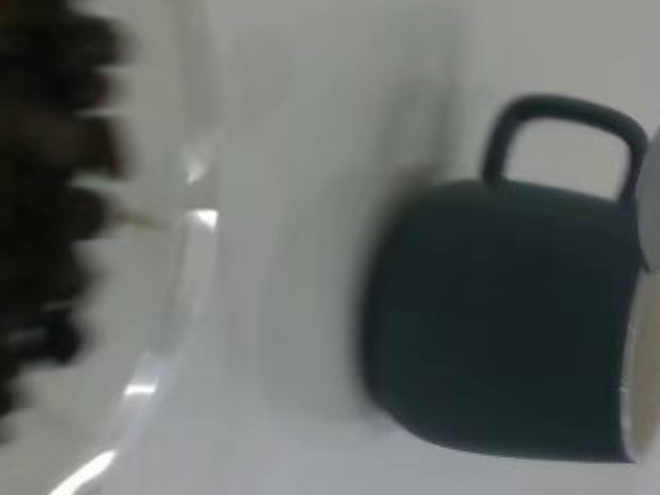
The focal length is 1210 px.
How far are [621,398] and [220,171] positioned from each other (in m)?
0.136

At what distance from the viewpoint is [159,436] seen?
0.316 metres

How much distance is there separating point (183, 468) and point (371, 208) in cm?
12.0

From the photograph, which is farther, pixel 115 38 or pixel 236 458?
pixel 236 458

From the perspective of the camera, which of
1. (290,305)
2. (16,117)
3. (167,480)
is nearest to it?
(16,117)

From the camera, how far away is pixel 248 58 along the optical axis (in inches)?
13.10

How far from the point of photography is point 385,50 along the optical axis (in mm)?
402

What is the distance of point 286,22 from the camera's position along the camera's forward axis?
1.138ft

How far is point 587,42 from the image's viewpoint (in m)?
0.598

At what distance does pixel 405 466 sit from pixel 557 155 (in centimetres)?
19.4

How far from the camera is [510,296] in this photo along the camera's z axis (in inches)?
14.71

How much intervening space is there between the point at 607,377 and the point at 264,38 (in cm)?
14.0

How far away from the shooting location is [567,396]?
0.362 metres

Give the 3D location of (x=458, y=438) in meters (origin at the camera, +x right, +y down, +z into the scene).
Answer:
(0.043, 0.064, 0.399)

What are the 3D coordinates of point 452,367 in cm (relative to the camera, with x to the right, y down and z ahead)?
(3.9, 3.8, 38.2)

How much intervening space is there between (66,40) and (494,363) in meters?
0.245

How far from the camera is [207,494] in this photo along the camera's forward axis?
33.8cm

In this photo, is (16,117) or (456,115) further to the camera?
(456,115)

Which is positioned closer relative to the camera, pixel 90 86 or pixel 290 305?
pixel 90 86

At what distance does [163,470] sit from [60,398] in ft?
0.519

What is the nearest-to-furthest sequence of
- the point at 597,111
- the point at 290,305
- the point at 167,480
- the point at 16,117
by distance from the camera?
the point at 16,117 → the point at 167,480 → the point at 290,305 → the point at 597,111

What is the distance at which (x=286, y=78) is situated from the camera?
350 millimetres

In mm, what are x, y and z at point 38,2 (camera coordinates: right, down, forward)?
(-34, -29, 148)
